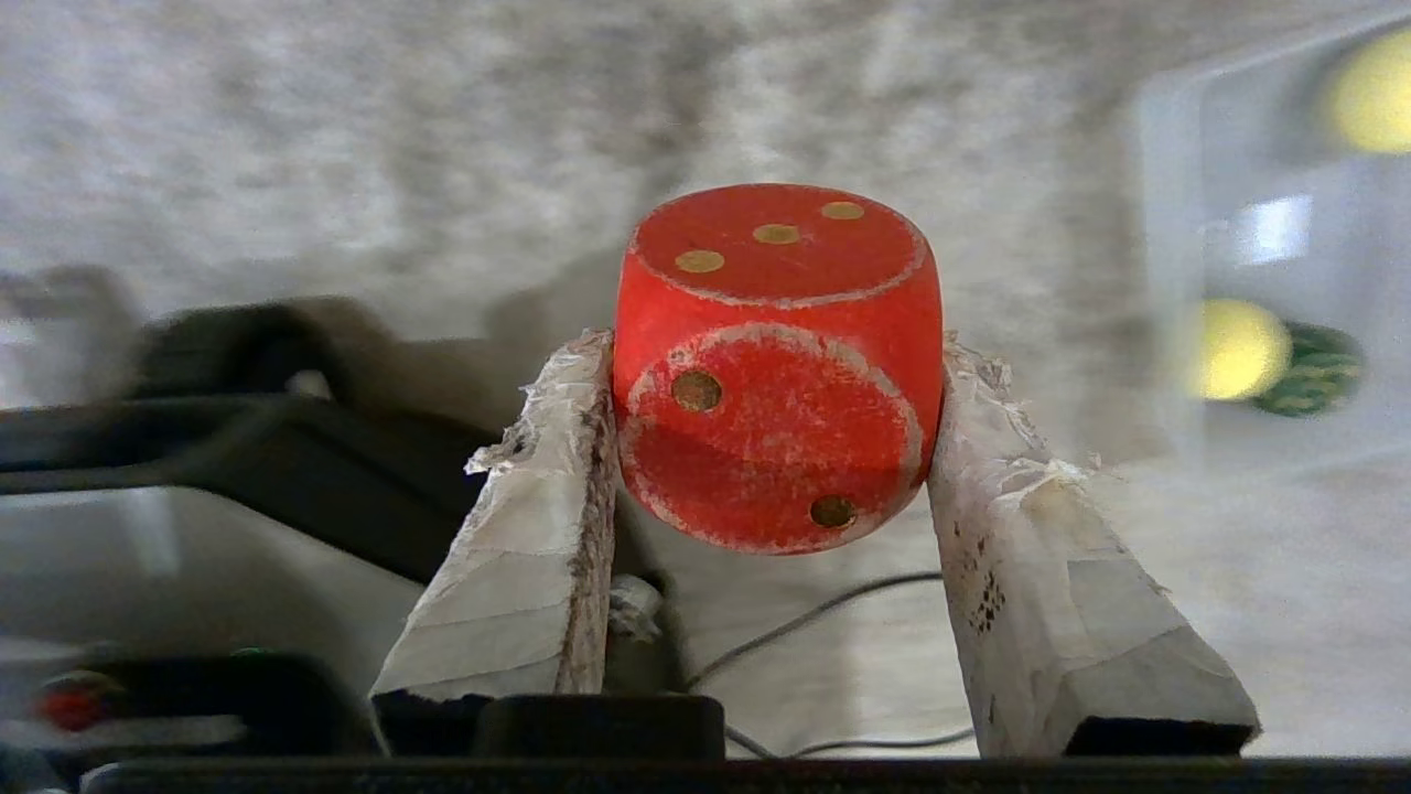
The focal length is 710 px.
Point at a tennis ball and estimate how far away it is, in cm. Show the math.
Position in the image: (1236, 349)
Edge pixels: (1198, 347), (1290, 355)
Span in pixels = sqrt((1290 - 1198)**2 + (355 - 347)**2) = 92 px
Actual span ~ 6.2 cm
Distance from the camera = focal length * actual span / span in pixels = 710 * 6.2 / 92 = 47.8 cm
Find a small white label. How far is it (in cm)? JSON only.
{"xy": [1274, 226], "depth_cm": 45.0}
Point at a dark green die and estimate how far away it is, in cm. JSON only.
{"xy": [1318, 371], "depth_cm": 45.1}
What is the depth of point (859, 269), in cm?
9.7
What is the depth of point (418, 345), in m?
0.51
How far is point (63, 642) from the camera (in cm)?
30.7
